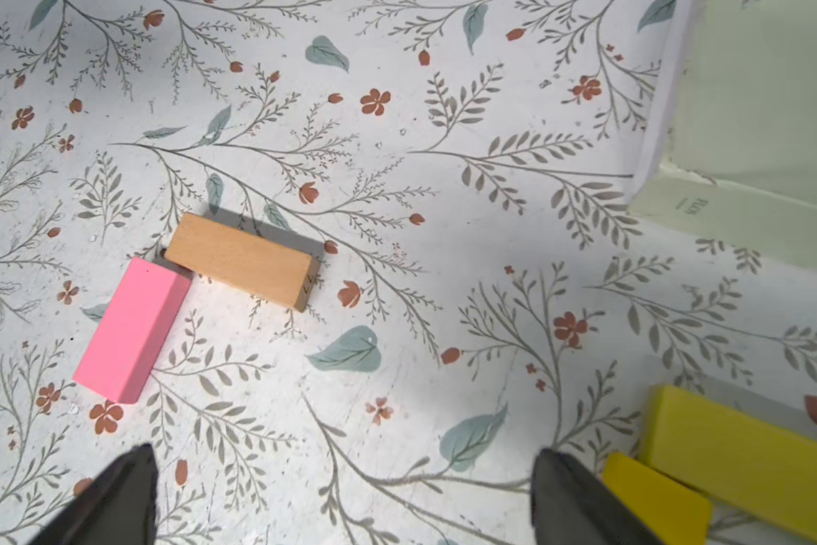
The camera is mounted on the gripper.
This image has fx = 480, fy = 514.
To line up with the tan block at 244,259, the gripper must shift left.
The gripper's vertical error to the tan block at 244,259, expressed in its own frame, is 4cm down.
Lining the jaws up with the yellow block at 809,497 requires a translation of 15cm to the right and 6cm down.
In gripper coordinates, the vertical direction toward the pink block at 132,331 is down.
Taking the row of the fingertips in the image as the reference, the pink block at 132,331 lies above it.
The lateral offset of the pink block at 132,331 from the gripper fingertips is 11cm to the left.
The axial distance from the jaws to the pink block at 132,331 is 12cm.
